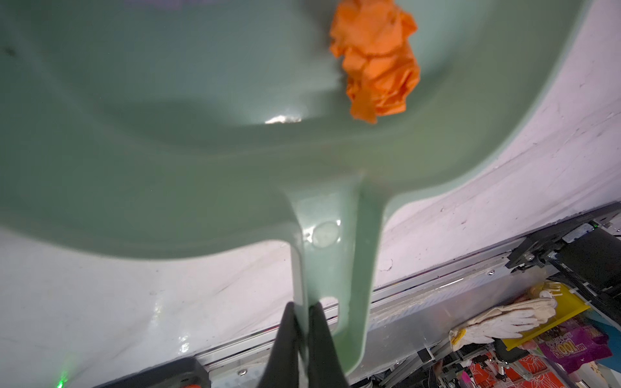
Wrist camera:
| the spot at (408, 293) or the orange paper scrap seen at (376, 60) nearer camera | the orange paper scrap seen at (376, 60) |
